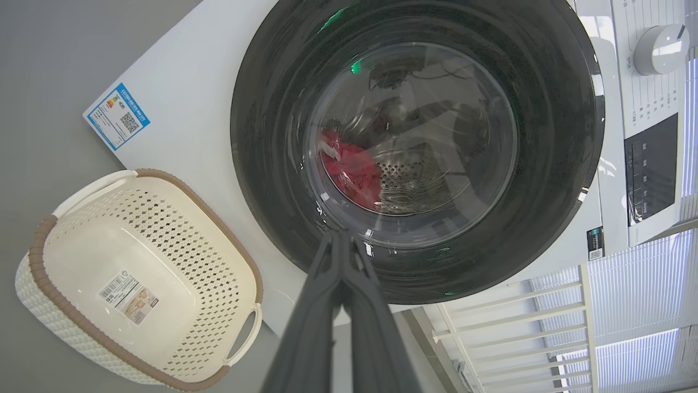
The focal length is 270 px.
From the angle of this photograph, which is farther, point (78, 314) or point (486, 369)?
point (486, 369)

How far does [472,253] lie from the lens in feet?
1.268

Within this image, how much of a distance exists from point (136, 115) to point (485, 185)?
0.521m

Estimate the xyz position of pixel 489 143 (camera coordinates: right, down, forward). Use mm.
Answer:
(189, -62, 353)

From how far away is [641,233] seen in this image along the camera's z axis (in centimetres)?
37.8

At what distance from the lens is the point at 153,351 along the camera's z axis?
1.272ft

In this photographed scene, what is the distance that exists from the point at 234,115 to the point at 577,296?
154.6 cm

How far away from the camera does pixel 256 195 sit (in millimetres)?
380

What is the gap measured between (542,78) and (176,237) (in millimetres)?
563

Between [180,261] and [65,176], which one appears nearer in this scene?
[65,176]

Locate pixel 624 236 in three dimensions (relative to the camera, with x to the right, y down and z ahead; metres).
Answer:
(0.419, 0.070, 0.382)

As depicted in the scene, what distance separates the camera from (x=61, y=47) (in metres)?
0.418

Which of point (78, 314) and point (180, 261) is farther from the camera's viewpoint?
point (180, 261)

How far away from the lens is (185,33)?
325 mm

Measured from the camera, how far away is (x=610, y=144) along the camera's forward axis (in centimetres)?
32.5

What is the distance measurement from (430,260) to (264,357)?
434mm

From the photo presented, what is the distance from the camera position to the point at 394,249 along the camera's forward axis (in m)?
0.429
